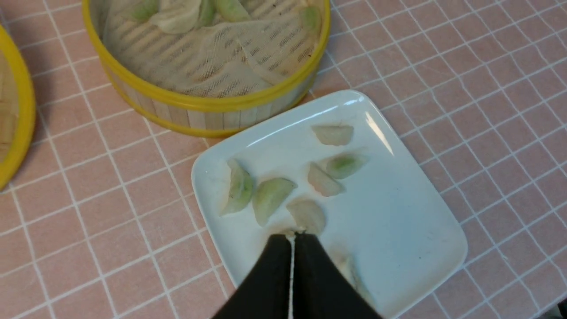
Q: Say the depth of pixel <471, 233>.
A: 45.3 centimeters
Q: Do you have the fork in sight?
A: No
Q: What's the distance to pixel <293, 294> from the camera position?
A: 10.5 centimeters
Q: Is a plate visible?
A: Yes
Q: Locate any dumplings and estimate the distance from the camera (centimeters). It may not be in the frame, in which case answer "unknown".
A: <269, 197>, 40.9 centimeters
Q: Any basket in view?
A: Yes
